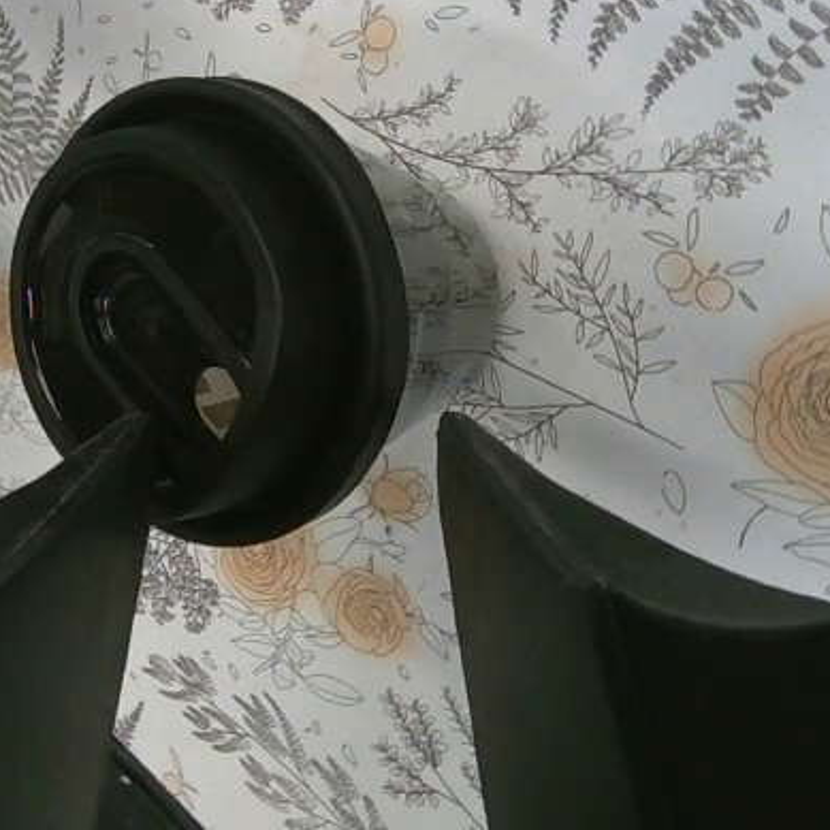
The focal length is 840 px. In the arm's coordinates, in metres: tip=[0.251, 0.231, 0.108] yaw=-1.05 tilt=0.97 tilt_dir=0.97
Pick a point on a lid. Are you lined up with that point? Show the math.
Lid: at (205, 276)
Spot straight below the gripper: (296, 435)
Gap right in the image ≈ -0.008 m
Gap up in the image ≈ 0.028 m
Image right, in the arm's axes = (cos(yaw), sin(yaw)) = (cos(-1.05), sin(-1.05)) = (0.498, -0.867)
Image up, in the arm's axes = (-sin(yaw), cos(yaw)) = (0.867, 0.498)
Move = gap right × image right + gap up × image up = -0.008 × (0.498, -0.867) + 0.028 × (0.867, 0.498) = (0.020, 0.021) m
New position = tip + move = (0.251, 0.231) + (0.020, 0.021) = (0.271, 0.252) m
Length of the move = √(0.020² + 0.021²) = 0.029 m
Lined up (within 0.02 m)? 0.029 ≥ 0.02, so no
